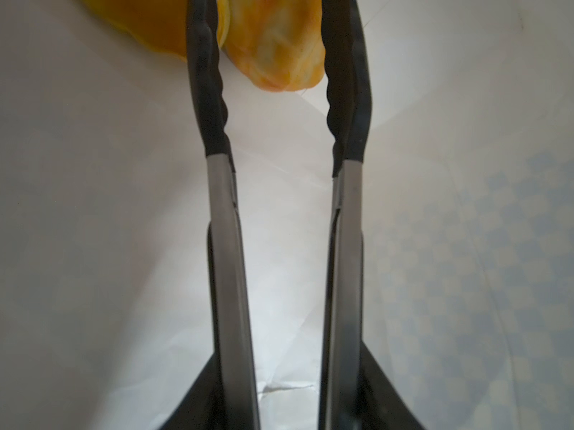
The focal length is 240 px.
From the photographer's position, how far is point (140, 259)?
17.2 cm

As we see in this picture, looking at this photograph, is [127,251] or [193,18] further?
[127,251]

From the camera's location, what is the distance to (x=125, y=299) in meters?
0.170

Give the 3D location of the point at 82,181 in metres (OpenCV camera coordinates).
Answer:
(-0.125, -0.019, 0.146)

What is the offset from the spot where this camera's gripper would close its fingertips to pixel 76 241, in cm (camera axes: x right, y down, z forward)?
(-12.9, -3.4, 5.5)

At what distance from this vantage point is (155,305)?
0.599 feet

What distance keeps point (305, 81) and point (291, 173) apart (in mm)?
83

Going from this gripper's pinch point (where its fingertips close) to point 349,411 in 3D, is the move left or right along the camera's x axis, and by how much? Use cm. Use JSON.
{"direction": "right", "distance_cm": 1.8}

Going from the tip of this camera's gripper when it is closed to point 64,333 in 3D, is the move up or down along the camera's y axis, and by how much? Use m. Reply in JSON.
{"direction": "down", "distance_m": 0.020}

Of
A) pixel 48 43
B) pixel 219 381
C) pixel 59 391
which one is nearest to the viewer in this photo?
pixel 219 381

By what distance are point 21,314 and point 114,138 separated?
110 millimetres

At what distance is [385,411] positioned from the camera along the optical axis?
0.062 metres

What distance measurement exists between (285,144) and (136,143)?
12.1 centimetres

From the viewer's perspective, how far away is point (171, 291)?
0.188 m

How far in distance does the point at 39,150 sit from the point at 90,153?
2.2 centimetres

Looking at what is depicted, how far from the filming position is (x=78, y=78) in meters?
0.138

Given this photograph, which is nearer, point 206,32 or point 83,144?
point 206,32

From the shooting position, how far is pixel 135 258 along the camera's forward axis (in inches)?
6.68

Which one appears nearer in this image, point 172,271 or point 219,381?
point 219,381

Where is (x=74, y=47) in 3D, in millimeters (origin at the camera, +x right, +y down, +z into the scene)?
(-120, -89, 135)

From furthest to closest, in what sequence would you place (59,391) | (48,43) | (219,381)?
(59,391) → (48,43) → (219,381)

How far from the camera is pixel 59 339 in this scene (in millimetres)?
152

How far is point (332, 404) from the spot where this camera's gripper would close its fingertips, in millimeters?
28

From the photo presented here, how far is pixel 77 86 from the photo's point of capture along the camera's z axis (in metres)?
0.138

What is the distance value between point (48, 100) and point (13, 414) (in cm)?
17.4

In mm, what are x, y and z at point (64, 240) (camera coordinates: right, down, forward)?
(-135, 15, 146)

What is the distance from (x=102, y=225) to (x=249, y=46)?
146 mm
